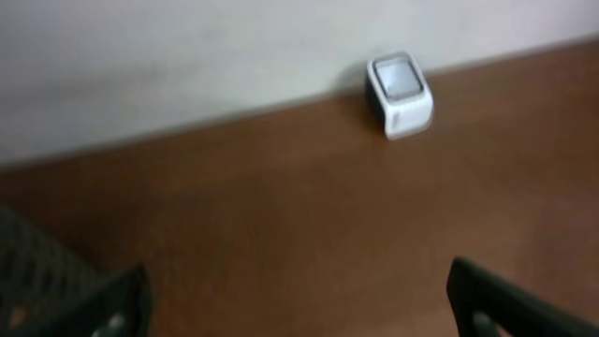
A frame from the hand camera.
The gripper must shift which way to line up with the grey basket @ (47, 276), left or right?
That's left.

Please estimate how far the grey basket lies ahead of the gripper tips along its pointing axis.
I'd say 0.145 metres.

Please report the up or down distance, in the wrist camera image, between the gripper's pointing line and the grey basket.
I'd say 0.151 metres down.

